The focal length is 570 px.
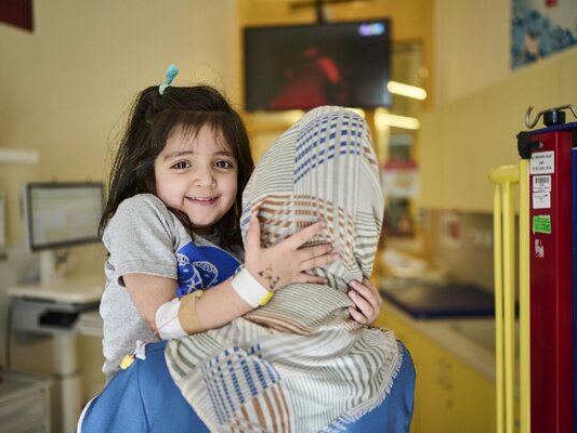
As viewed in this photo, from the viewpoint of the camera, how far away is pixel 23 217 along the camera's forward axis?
253 centimetres

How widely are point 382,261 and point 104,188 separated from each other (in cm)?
226

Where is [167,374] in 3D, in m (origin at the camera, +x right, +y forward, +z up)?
(-0.17, 0.78, -0.22)

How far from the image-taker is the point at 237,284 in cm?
83

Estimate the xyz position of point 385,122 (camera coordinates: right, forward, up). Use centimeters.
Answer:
(79, 462, 76)

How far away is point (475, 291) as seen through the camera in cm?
336

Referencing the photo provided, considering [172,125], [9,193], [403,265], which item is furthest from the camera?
[403,265]

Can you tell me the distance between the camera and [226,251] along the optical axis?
1113 mm

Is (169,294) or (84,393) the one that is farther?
(84,393)

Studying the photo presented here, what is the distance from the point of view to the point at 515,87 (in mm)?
2118

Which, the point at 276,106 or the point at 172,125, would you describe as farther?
the point at 276,106

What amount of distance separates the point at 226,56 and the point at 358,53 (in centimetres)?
120

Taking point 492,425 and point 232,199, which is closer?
point 232,199

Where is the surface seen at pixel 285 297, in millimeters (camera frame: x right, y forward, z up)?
(-5, 845, -120)

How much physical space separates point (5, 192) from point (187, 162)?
1981mm

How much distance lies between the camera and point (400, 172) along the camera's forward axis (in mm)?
3936

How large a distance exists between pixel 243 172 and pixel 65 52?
2.23 m

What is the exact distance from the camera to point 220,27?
433 centimetres

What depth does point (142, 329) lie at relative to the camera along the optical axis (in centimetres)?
101

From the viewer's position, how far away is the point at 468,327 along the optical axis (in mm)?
2989

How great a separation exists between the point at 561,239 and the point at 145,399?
2.57ft

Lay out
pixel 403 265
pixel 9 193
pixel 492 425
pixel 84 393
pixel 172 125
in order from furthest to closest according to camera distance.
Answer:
pixel 403 265 > pixel 84 393 > pixel 9 193 > pixel 492 425 > pixel 172 125

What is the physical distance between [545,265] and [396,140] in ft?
11.8
